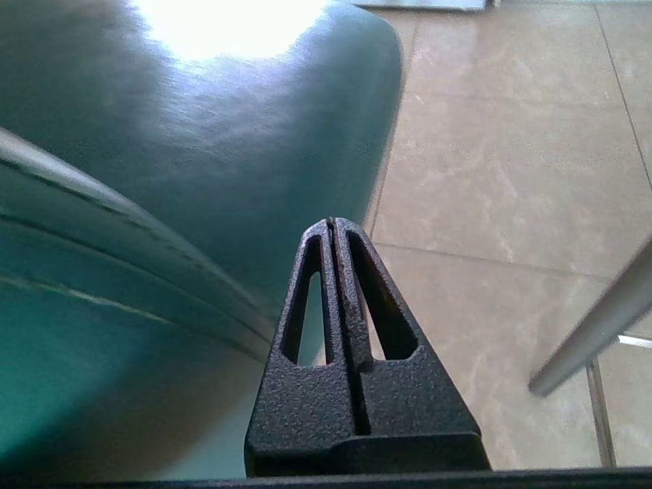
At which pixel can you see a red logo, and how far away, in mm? There isn't a red logo in this view.
